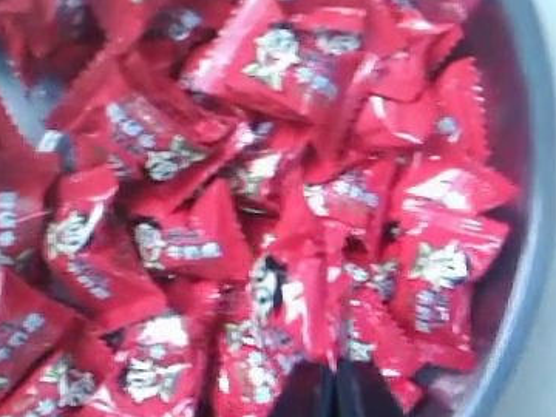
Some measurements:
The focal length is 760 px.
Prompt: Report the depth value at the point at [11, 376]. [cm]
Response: 19.7 centimeters.

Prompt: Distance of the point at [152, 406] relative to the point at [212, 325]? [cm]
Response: 2.6 centimeters.

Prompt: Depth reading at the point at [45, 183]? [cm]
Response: 19.9 centimeters.

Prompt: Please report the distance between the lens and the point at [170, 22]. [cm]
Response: 19.7 centimeters.

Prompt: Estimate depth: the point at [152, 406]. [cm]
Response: 20.1 centimeters.

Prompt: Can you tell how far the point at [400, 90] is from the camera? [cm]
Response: 20.1 centimeters.

